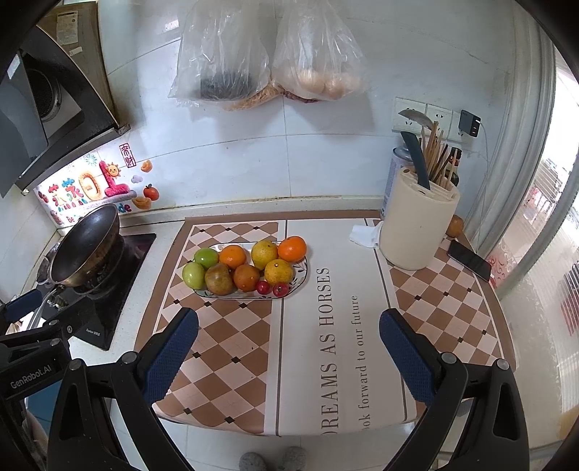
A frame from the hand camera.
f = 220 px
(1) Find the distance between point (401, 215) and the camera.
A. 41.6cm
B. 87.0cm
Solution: A
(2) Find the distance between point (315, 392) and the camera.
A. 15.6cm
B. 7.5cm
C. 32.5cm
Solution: C
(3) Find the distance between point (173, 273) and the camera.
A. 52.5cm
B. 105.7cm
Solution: A
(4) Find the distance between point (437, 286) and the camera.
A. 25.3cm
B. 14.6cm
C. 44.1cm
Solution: C
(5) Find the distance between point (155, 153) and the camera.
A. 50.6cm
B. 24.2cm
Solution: A
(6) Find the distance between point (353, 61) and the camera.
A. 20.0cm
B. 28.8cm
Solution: B
